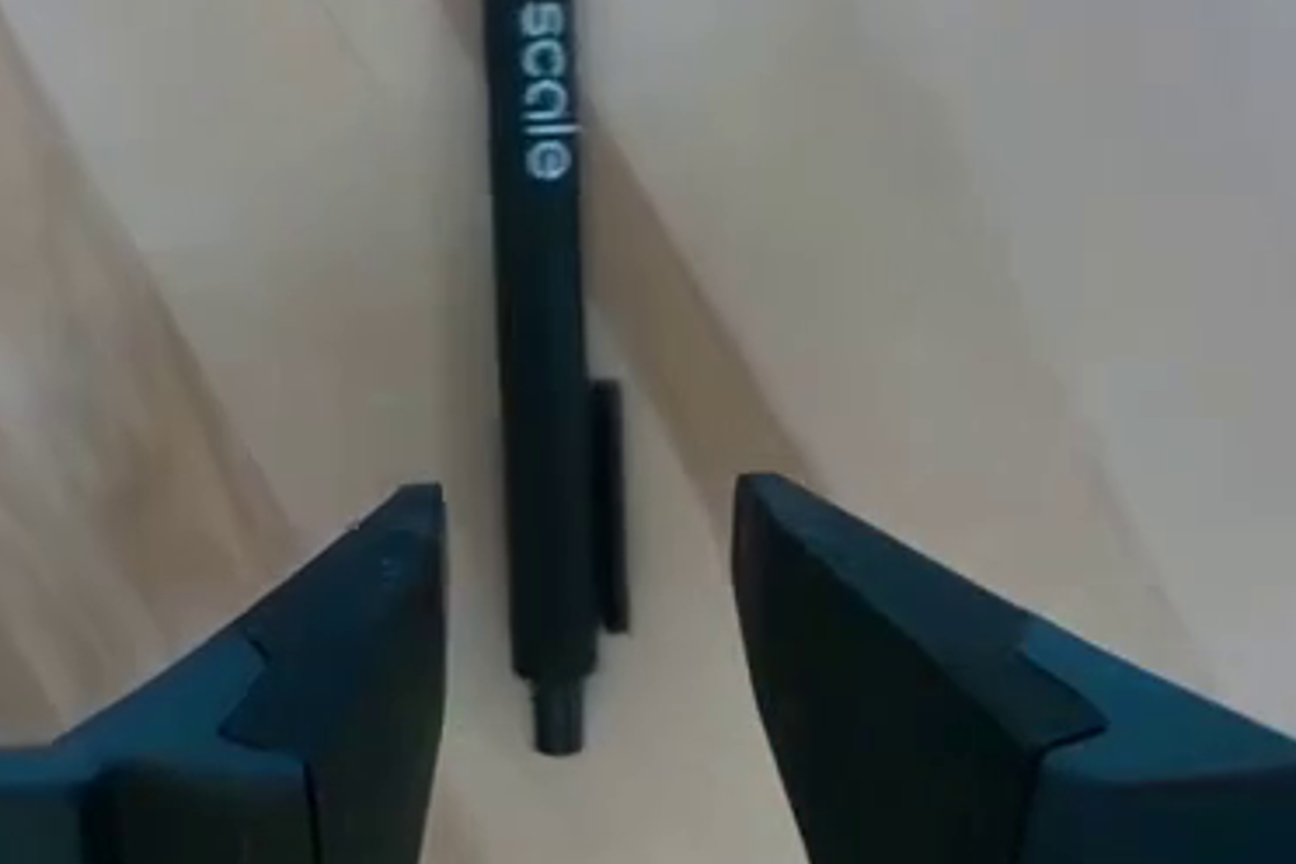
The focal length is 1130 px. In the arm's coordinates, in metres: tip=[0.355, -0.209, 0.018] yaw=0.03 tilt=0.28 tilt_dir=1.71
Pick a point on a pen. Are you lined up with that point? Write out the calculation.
Pen: at (541, 182)
Where the gripper would land: (577, 491)
Offset right in the image ≈ -0.004 m
Offset up in the image ≈ 0.034 m
Image right, in the arm's axes = (cos(yaw), sin(yaw)) = (cos(0.03), sin(0.03)) = (1.000, 0.030)
Image up, in the arm's axes = (-sin(yaw), cos(yaw)) = (-0.030, 1.000)
Move = offset right · image right + offset up · image up = -0.004 · (1.000, 0.030) + 0.034 · (-0.030, 1.000) = (-0.005, 0.034) m
New position = tip + move = (0.355, -0.209) + (-0.005, 0.034) = (0.350, -0.175) m
Distance to move = √((-0.005)² + 0.034²) = 0.034 m
Lined up (within 0.02 m)? 0.034 ≥ 0.02, so no
